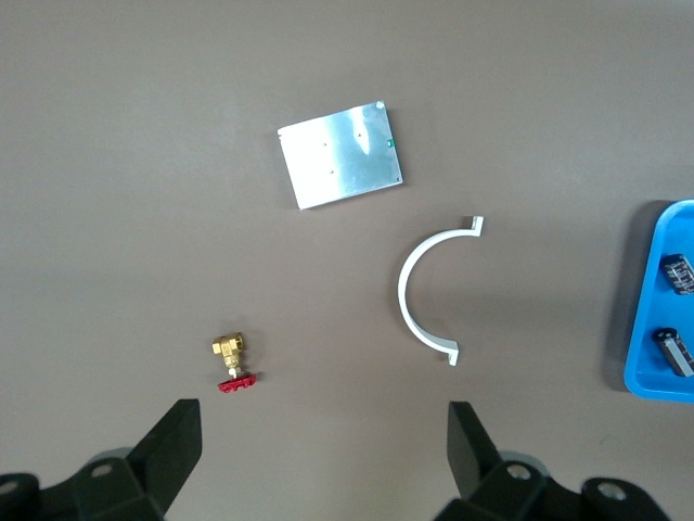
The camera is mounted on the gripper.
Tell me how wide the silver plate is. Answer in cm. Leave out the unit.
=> 13.1
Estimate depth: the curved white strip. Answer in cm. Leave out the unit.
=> 55.7
